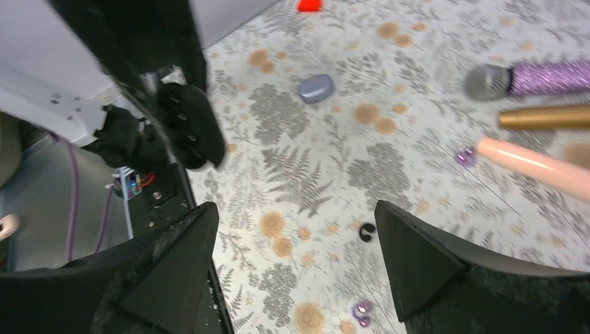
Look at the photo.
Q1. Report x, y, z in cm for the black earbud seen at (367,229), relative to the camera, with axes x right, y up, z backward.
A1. (9.8, -8.2, -42.1)

